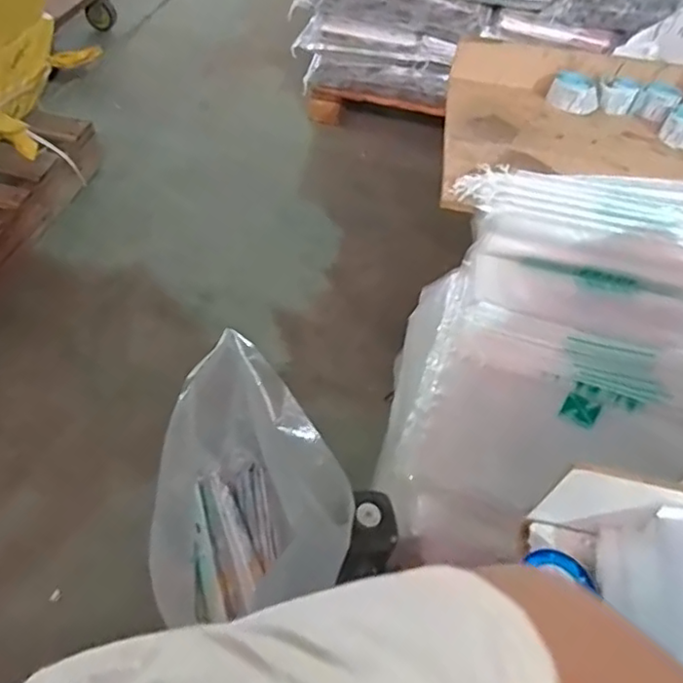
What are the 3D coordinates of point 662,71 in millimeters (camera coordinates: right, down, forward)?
(623, -529, 1210)

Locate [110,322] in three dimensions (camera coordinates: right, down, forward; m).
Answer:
(-0.506, -0.040, 1.284)

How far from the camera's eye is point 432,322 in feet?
3.579

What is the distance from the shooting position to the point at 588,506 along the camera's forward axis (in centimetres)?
59.5

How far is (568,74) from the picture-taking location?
3.957 ft

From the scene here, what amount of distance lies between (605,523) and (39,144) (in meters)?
1.426

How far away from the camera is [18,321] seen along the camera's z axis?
1.245 metres

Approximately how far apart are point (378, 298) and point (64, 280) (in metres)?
0.720

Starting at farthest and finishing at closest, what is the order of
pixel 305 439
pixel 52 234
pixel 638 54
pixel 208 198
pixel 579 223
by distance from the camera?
1. pixel 208 198
2. pixel 52 234
3. pixel 638 54
4. pixel 579 223
5. pixel 305 439

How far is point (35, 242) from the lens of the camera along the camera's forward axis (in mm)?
1412

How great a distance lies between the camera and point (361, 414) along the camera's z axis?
123.8 cm

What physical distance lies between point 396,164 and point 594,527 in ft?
4.383

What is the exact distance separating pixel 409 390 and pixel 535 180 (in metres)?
0.388

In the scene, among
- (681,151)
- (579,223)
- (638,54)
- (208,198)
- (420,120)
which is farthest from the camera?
(420,120)

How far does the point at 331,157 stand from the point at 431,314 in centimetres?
87.7

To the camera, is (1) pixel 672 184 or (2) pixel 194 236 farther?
(2) pixel 194 236

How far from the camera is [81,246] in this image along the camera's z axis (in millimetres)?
1432

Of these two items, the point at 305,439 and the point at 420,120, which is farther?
the point at 420,120

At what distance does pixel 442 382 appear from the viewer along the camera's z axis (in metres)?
0.932

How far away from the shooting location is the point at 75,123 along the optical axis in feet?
4.958

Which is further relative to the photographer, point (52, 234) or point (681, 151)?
point (52, 234)

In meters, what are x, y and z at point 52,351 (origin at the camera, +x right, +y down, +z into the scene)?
(-0.614, 0.022, 1.235)

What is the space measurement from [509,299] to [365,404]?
39.9 cm
